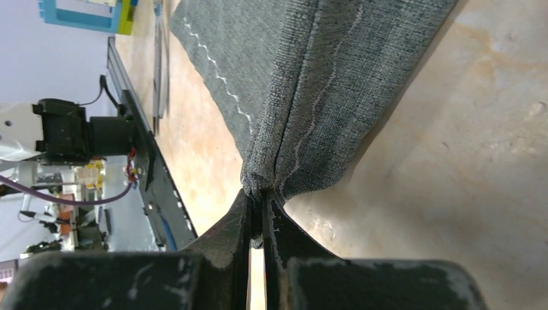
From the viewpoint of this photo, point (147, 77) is 427 mm away.
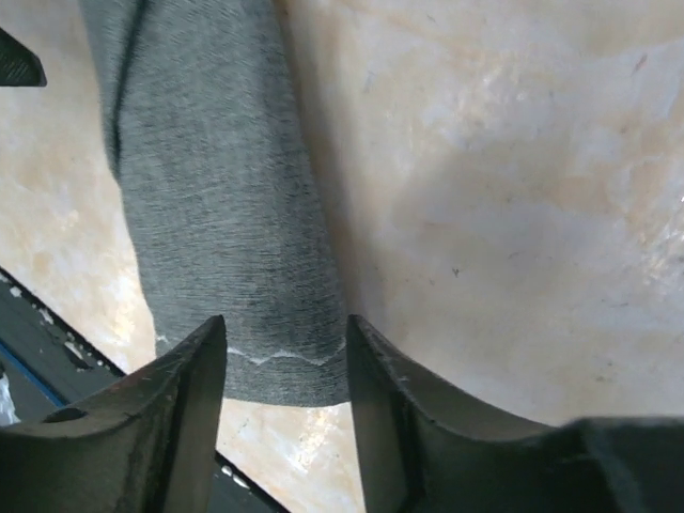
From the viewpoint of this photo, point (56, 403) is 294 mm away.
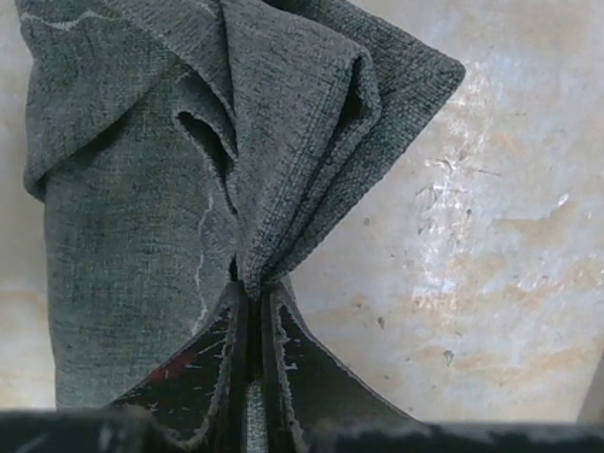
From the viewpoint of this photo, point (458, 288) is 231 mm away.
